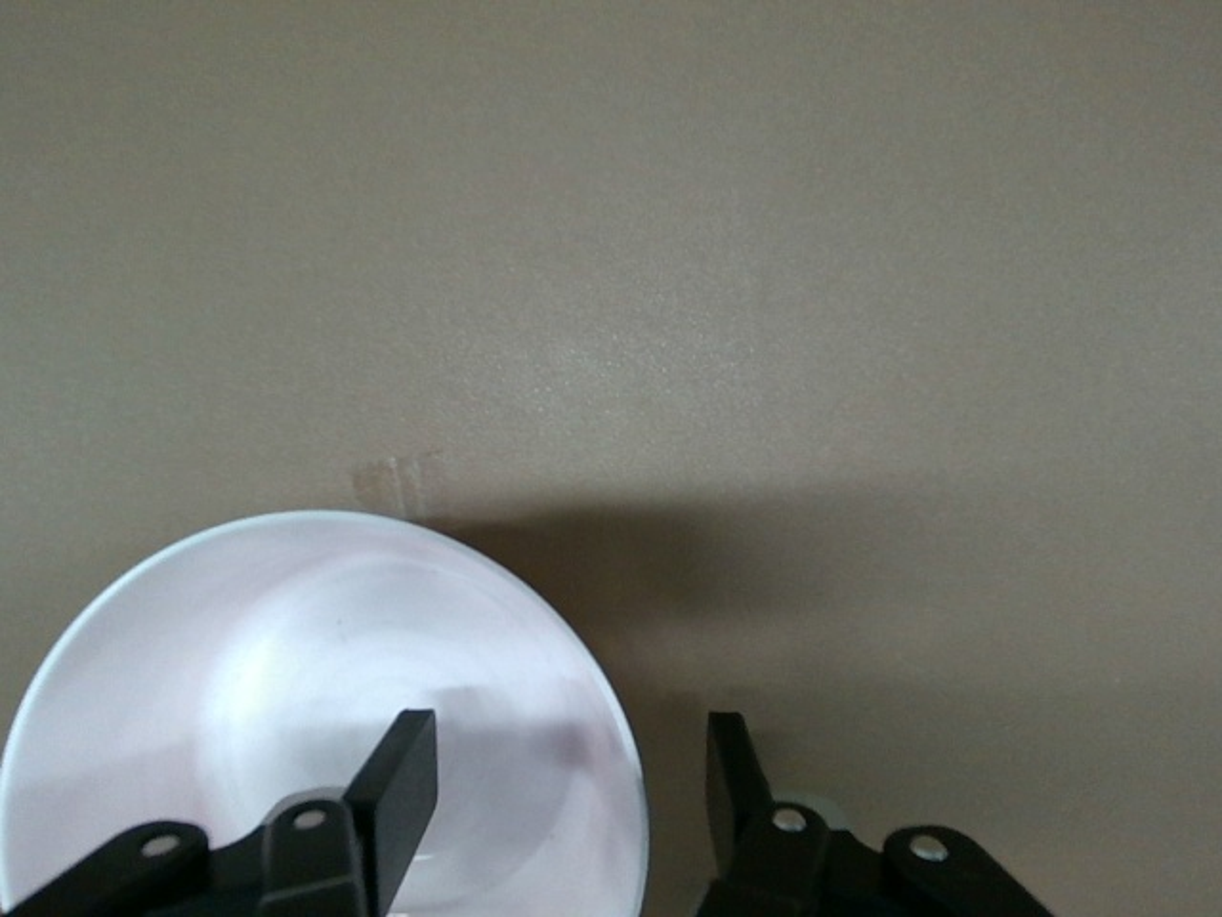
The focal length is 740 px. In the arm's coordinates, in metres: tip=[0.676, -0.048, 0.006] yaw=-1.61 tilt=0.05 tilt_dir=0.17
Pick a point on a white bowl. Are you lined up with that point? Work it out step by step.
White bowl: at (235, 677)
Going straight down, the gripper lands at: (573, 729)
Offset right in the picture ≈ -0.080 m
Offset up in the picture ≈ 0.014 m
Picture right, in the arm's axes = (cos(yaw), sin(yaw)) = (cos(-1.61), sin(-1.61)) = (-0.039, -0.999)
Picture up, in the arm's axes = (-sin(yaw), cos(yaw)) = (0.999, -0.039)
Move = offset right × picture right + offset up × picture up = -0.080 × (-0.039, -0.999) + 0.014 × (0.999, -0.039) = (0.017, 0.079) m
New position = tip + move = (0.676, -0.048) + (0.017, 0.079) = (0.693, 0.031) m
Length of the move = √(0.017² + 0.079²) = 0.081 m
Lined up (within 0.02 m)? 0.081 ≥ 0.02, so no
